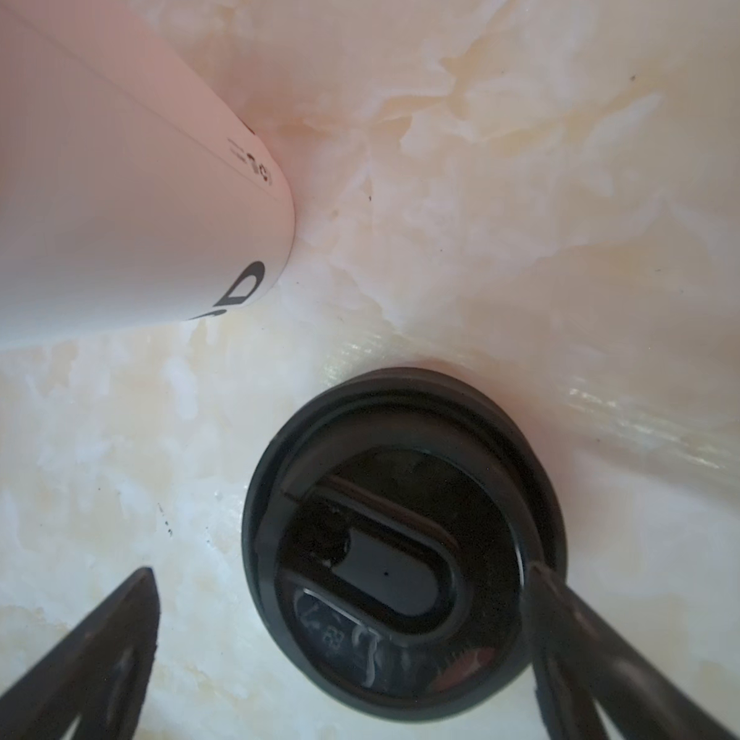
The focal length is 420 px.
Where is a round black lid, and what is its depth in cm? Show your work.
Pixel: (400, 517)
Endpoints: (266, 625), (540, 467)
Size in pixels = √((540 - 266)² + (625 - 467)²) = 316 px
True size ≈ 8.5 cm
Depth = focal length × true size / size in pixels = 420 × 8.5 / 316 = 11.3 cm
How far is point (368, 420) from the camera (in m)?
0.112
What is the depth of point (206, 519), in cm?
17.7
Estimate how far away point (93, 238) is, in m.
0.070
